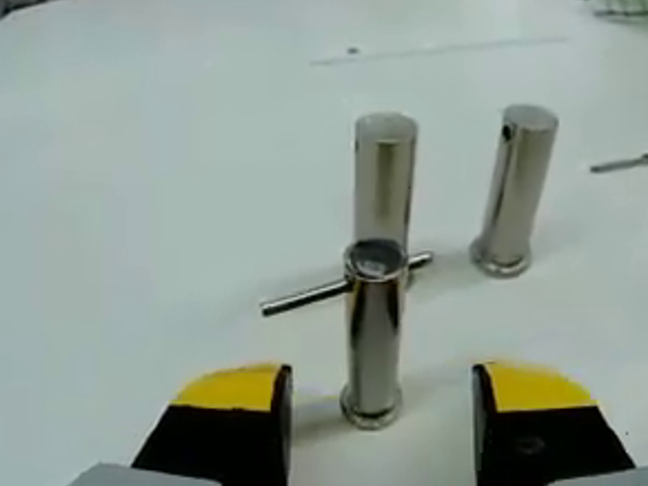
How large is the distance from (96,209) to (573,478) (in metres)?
0.23

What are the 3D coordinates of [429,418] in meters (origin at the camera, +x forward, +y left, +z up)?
(0.135, -0.031, -0.055)

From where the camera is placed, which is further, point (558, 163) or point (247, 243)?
point (558, 163)

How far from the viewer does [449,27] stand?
449mm

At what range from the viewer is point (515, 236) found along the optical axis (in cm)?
16.8

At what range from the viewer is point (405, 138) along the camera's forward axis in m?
0.14

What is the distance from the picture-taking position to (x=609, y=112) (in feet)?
0.95

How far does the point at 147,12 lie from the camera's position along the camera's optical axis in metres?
0.55

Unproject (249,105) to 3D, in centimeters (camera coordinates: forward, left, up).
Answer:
(30.3, 5.1, 9.1)

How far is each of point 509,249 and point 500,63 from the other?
0.860 feet

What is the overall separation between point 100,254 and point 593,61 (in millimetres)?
445

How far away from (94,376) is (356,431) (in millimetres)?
90

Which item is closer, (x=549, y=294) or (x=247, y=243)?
(x=549, y=294)

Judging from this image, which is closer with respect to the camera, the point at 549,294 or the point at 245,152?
the point at 549,294

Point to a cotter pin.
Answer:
[316, 294]

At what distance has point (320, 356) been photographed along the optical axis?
0.15 m

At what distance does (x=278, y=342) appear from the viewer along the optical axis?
0.16 meters

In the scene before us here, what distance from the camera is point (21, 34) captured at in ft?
1.73
